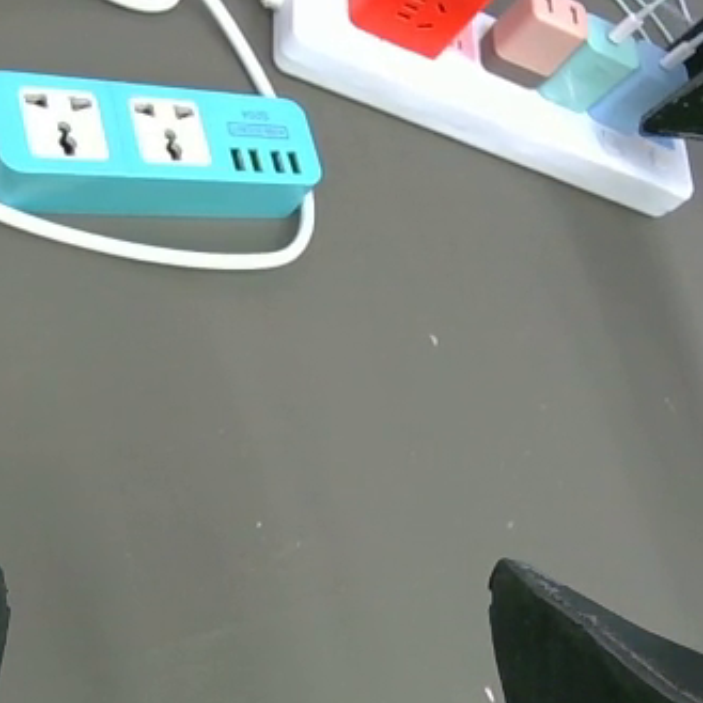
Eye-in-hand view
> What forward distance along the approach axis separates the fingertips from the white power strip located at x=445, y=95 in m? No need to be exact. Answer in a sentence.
I'd say 0.39 metres.
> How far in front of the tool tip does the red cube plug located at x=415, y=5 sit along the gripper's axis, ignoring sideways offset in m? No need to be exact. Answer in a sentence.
It's 0.39 metres.
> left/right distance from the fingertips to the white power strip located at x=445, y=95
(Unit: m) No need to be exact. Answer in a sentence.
My estimate is 0.11 metres to the right.
